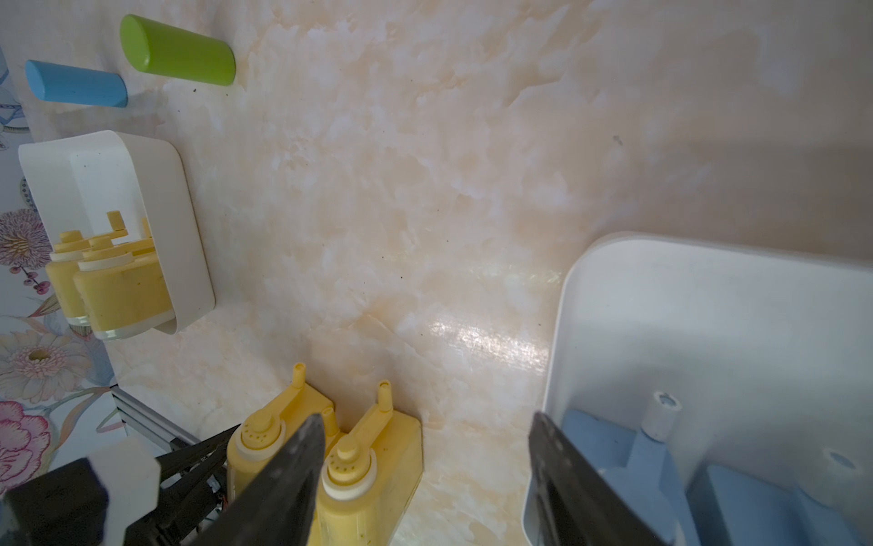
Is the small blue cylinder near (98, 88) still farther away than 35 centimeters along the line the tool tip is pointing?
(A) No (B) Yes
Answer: (A) No
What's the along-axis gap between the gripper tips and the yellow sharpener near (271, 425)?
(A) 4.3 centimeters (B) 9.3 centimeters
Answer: (B) 9.3 centimeters
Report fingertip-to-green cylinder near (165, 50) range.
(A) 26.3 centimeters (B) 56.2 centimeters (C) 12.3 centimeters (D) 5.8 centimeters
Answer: (A) 26.3 centimeters
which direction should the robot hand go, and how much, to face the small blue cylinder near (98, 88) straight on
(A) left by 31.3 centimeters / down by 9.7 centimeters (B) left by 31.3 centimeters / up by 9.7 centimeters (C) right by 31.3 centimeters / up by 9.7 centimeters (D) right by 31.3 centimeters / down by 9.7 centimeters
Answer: (B) left by 31.3 centimeters / up by 9.7 centimeters
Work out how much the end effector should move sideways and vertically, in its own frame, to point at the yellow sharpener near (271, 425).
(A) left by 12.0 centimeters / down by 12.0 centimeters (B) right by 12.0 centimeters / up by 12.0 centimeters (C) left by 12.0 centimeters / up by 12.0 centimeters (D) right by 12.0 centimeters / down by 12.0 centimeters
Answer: (A) left by 12.0 centimeters / down by 12.0 centimeters
